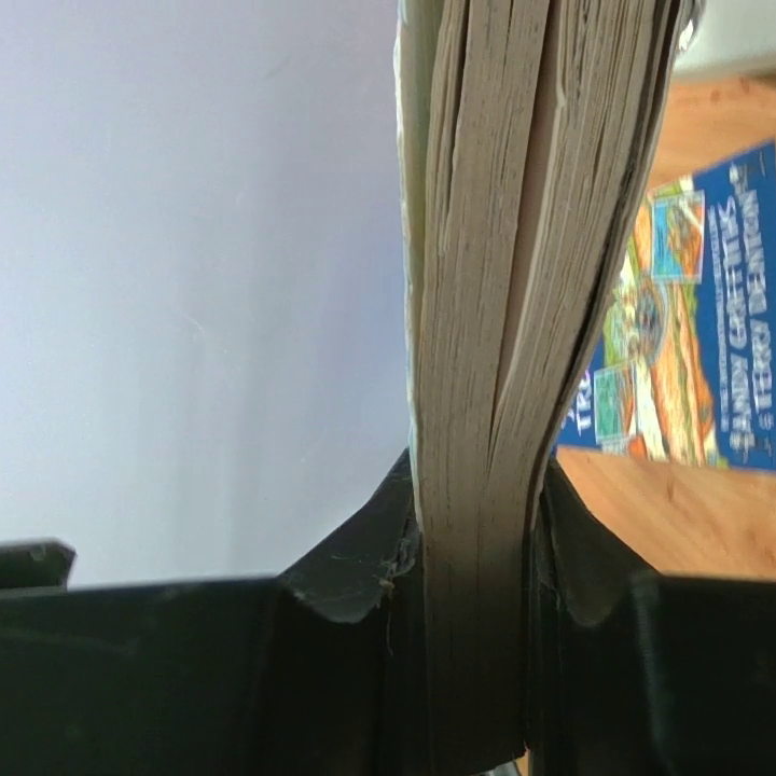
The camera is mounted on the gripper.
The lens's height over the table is 9.1in.
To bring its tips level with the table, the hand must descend 6.8in.
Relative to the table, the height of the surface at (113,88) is 12.3in.
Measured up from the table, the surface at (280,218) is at 6.7in.
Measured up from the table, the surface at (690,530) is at 0.0in.
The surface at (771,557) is 0.0in above the table.
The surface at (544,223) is 7.6in above the table.
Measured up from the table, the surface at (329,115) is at 5.6in.
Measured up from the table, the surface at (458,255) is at 8.0in.
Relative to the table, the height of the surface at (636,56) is 7.4in.
